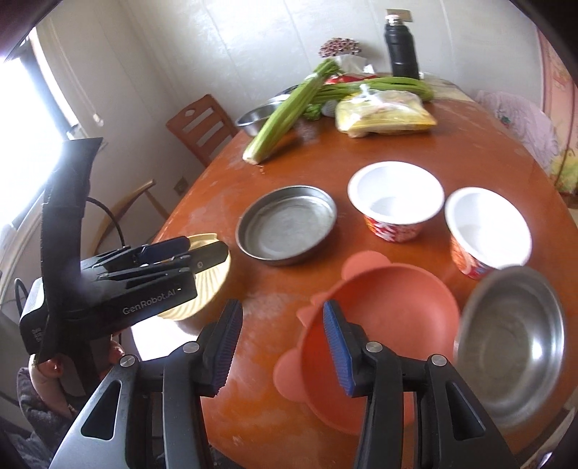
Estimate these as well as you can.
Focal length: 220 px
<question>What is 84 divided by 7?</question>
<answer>12.</answer>
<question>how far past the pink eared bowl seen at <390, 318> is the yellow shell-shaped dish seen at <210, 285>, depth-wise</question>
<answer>9.7 centimetres</answer>
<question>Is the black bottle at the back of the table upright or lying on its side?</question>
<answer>Upright.</answer>
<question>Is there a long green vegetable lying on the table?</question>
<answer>Yes, there is.</answer>
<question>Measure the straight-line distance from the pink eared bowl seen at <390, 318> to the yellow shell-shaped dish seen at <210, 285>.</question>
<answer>22.0 centimetres</answer>
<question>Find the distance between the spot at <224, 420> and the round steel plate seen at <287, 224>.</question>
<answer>26.2 centimetres</answer>
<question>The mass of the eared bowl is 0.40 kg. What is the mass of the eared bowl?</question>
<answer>The eared bowl has a mass of 0.40 kg.</answer>
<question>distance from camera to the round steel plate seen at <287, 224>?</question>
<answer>31.3 centimetres</answer>
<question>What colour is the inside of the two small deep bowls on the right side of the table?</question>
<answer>The inside of both bowls is white.</answer>
